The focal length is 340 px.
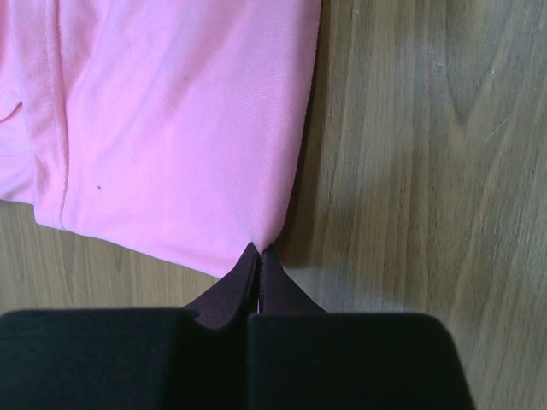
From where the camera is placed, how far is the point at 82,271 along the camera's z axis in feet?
0.91

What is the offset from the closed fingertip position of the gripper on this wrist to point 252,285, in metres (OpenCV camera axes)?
(0.000, 0.003, -0.054)

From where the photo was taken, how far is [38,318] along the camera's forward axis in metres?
0.03

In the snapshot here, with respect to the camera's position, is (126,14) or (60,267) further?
(60,267)

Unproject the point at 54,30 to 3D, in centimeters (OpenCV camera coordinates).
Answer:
(-13.6, -11.0, 20.4)

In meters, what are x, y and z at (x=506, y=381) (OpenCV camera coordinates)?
(0.090, 0.067, 0.129)

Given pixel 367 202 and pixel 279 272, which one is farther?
pixel 367 202

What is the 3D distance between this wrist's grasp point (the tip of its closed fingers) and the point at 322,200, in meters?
0.04

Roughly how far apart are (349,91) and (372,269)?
7.7 cm

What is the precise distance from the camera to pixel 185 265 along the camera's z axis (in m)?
0.20

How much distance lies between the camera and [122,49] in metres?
0.19

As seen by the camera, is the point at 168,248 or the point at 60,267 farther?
the point at 60,267

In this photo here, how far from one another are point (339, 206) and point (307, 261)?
33 mm

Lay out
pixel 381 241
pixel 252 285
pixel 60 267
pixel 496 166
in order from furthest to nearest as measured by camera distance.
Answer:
pixel 60 267, pixel 381 241, pixel 496 166, pixel 252 285

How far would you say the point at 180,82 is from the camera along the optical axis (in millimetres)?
172

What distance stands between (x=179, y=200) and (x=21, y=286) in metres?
0.28

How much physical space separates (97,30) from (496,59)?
0.681 ft

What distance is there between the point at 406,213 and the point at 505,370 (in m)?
0.07

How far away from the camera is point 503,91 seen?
0.370 ft

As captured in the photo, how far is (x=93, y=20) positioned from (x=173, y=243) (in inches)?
5.52

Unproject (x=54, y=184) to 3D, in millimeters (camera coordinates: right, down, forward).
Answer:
(-163, -18, 244)

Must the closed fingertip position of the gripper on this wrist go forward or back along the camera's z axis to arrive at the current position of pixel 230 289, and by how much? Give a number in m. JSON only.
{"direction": "back", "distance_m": 0.058}

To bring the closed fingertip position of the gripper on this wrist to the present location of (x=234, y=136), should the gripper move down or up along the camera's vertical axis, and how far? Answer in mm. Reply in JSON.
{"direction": "up", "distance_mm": 54}

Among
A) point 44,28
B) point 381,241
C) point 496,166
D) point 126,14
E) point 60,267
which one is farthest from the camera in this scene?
point 60,267

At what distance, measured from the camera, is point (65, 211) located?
0.802ft

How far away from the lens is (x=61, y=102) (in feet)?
0.72

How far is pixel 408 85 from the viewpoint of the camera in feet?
0.42
